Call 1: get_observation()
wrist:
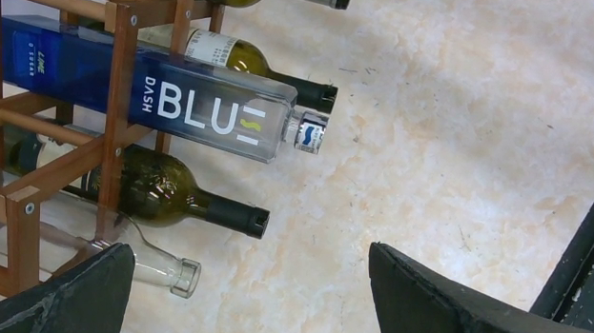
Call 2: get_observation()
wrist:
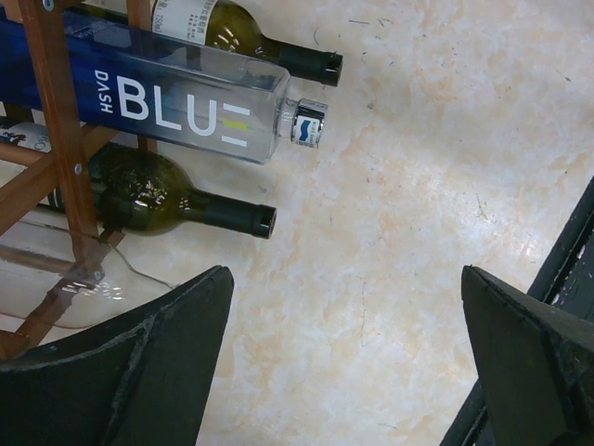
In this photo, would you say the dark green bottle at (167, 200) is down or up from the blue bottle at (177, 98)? down
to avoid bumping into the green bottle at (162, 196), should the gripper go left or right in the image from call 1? right
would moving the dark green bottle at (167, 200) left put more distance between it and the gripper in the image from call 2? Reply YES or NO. YES
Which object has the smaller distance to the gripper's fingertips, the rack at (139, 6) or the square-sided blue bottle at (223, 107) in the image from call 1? the square-sided blue bottle
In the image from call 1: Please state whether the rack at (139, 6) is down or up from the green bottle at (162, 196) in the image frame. up
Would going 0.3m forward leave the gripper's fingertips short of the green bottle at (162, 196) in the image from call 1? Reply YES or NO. NO
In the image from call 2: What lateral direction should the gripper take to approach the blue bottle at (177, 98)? left
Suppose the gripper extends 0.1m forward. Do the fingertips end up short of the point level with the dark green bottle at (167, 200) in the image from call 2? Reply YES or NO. YES
